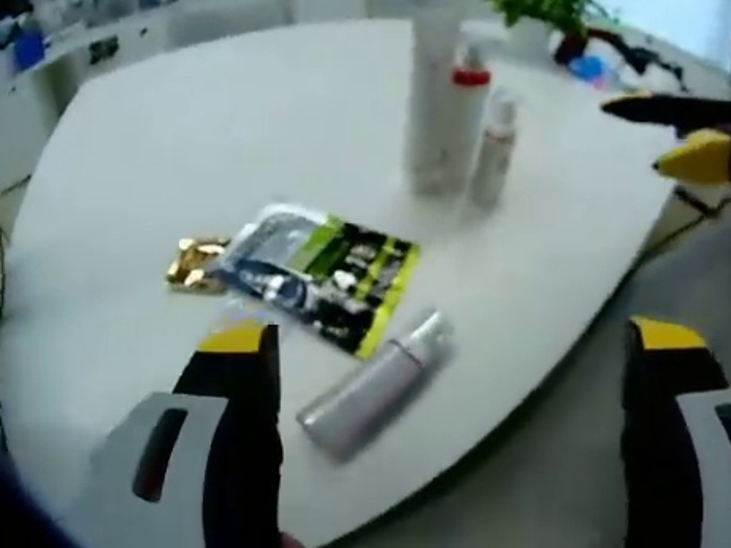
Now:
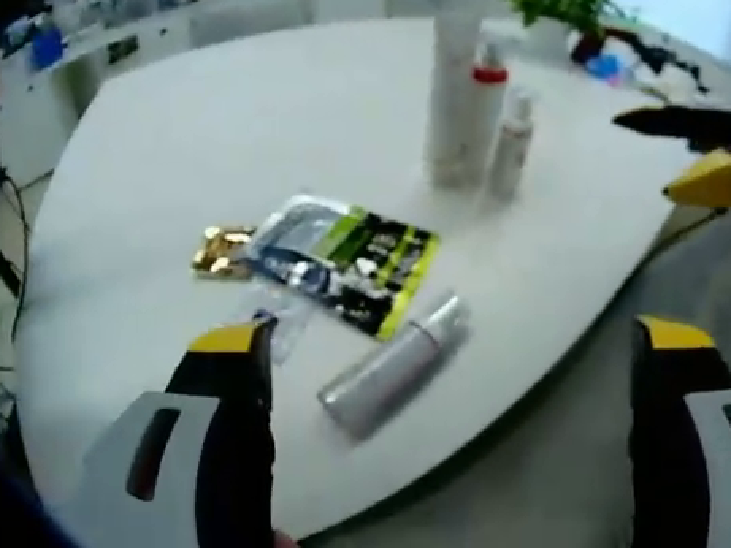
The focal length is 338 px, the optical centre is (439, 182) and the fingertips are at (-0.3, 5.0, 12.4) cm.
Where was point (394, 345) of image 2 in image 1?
[374, 365]
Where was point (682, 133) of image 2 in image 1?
[670, 121]
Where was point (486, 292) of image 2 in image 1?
[469, 305]
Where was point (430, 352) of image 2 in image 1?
[412, 372]
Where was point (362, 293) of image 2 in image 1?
[340, 308]
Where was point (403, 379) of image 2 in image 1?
[384, 400]
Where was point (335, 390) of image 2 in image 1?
[314, 412]
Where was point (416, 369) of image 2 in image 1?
[397, 390]
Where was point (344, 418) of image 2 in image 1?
[324, 441]
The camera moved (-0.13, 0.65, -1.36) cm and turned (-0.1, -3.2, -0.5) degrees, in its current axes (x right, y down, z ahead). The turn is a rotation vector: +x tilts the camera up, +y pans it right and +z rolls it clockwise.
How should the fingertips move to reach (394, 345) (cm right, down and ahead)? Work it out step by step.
Same point in image 1: (374, 365)
Lens distortion: too large to triangulate
Depth ≈ 19.2 cm
Right of the camera ≈ -2.8 cm
Down from the camera ≈ 10.2 cm
From the fingertips = (right, down, depth) - fingertips = (-2.8, 10.2, 19.2) - (-0.3, 5.0, 12.4) = (-2.5, 5.2, 6.8) cm
Between the fingers? no
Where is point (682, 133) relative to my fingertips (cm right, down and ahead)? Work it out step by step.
Same point in image 1: (670, 121)
Lens distortion: too large to triangulate
Depth ≈ 22.2 cm
Right of the camera ≈ 19.9 cm
Down from the camera ≈ -4.0 cm
From the fingertips = (right, down, depth) - fingertips = (19.9, -4.0, 22.2) - (-0.3, 5.0, 12.4) = (20.2, -9.0, 9.8) cm
Between the fingers? no
